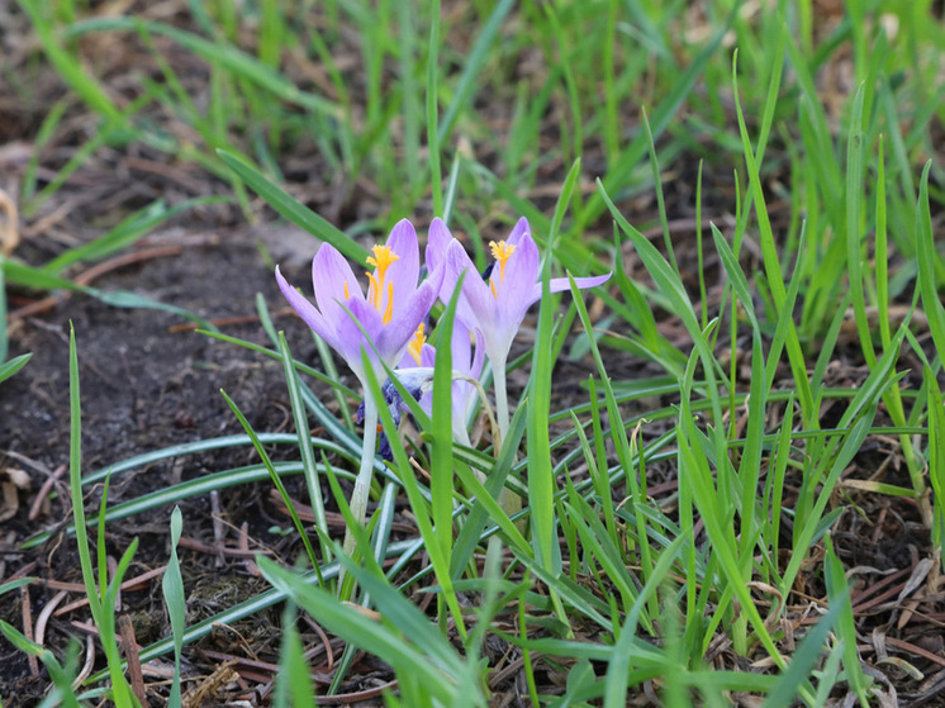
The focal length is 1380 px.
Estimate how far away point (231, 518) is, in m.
0.366
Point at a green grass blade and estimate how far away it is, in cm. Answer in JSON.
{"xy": [294, 208], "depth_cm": 35.2}
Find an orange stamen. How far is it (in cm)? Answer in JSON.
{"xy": [379, 276], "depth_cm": 29.5}
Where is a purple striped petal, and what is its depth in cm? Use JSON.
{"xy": [402, 265], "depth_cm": 30.4}
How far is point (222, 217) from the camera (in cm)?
52.6
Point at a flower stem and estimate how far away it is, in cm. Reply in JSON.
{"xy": [364, 473], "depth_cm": 30.4}
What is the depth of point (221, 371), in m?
0.413
